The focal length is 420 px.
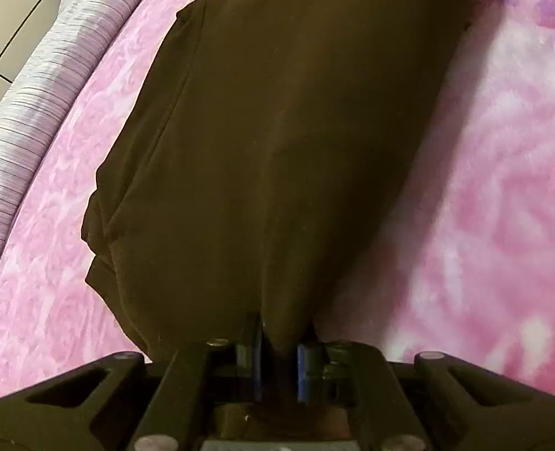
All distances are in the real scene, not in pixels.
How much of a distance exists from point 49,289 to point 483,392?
464mm

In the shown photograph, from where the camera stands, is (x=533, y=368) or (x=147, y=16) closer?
(x=533, y=368)

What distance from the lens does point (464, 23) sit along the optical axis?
16.5 cm

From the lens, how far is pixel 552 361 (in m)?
0.102

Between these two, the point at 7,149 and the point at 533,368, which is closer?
the point at 533,368

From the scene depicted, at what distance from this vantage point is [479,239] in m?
0.136

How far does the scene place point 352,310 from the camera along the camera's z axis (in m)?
0.160

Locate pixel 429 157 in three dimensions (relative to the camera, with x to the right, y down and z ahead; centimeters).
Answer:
(6.1, -2.7, 16.0)

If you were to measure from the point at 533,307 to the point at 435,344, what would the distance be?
0.036 m

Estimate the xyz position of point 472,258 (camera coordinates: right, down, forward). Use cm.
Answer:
(6.8, 1.1, 13.5)

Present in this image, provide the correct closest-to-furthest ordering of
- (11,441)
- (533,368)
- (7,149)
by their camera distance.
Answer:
(11,441)
(533,368)
(7,149)

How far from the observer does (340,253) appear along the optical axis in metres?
0.147

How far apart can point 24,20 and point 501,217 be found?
2.399 m

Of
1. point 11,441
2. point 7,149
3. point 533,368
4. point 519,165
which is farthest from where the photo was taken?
point 7,149

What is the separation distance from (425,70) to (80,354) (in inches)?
12.42

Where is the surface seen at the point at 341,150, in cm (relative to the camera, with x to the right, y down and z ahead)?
(2.3, -2.7, 15.0)

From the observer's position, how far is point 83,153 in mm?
542

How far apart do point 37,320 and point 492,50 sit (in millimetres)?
486

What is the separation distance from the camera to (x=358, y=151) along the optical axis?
149 mm

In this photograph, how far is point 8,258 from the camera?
611mm

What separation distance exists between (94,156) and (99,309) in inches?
10.33

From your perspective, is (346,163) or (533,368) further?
(346,163)

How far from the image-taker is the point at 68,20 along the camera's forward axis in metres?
0.770
